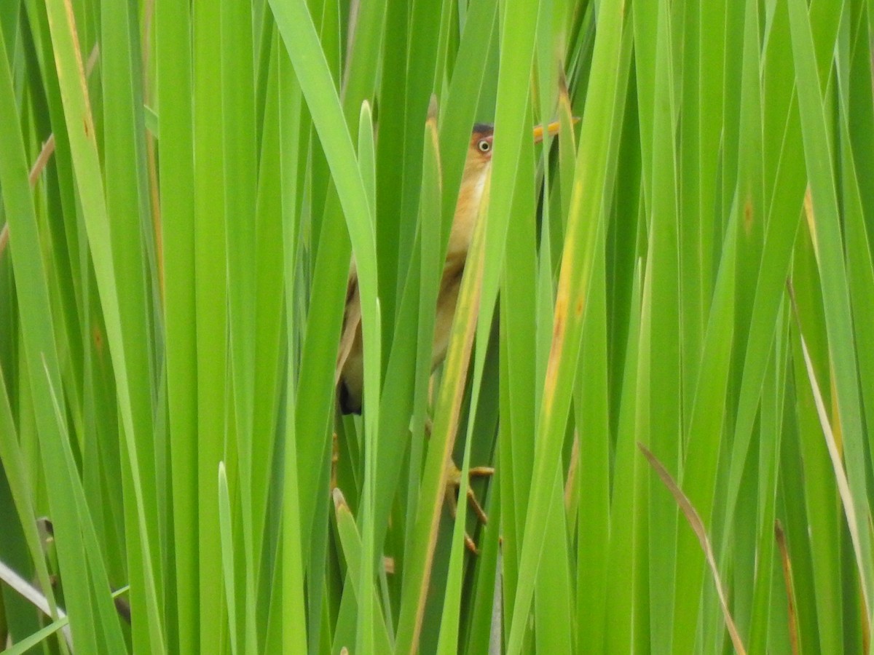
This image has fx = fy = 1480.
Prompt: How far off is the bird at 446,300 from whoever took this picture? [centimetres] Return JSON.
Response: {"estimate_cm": 100.9}

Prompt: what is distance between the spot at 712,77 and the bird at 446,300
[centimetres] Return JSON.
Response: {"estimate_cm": 40.3}

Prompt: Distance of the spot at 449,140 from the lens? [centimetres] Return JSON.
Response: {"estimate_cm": 65.1}

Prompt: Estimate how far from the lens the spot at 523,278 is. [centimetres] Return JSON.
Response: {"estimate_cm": 63.0}

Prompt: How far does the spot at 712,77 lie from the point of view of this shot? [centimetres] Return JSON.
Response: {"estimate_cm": 63.2}

